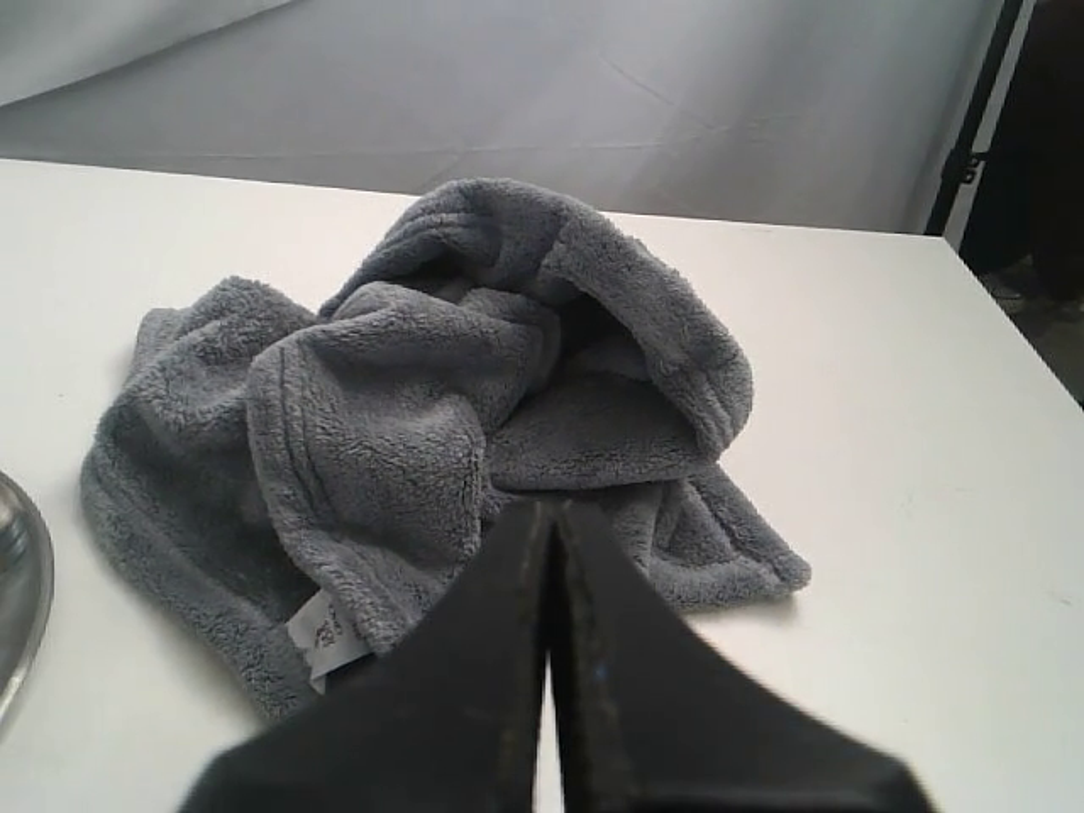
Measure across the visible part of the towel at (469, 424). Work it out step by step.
Real size ~ 28.3 cm
Opposite edges: (88, 515), (745, 359)
Size in pixels = sqrt((745 - 88)**2 + (515 - 359)**2) = 675 px
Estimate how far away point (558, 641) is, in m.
0.101
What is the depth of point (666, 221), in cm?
68.3
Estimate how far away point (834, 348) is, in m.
0.530
